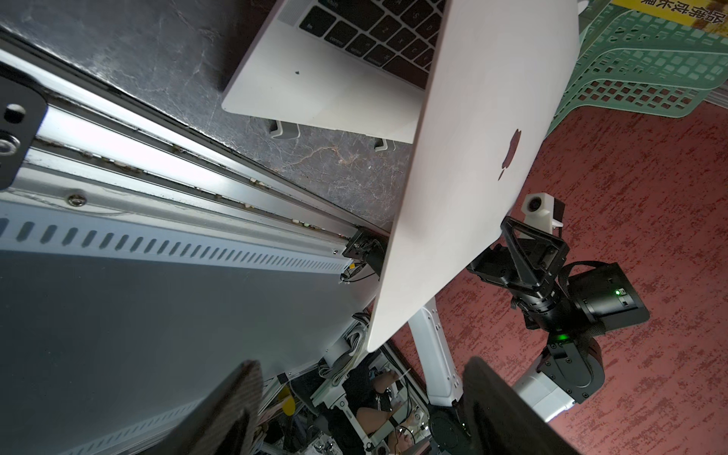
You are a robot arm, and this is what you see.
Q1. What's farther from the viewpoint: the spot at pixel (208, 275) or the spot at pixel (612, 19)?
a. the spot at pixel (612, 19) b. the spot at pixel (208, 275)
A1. a

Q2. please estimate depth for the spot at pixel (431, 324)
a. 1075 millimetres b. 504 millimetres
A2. b

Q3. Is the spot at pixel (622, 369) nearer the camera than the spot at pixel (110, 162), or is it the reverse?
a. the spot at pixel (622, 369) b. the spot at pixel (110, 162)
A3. b

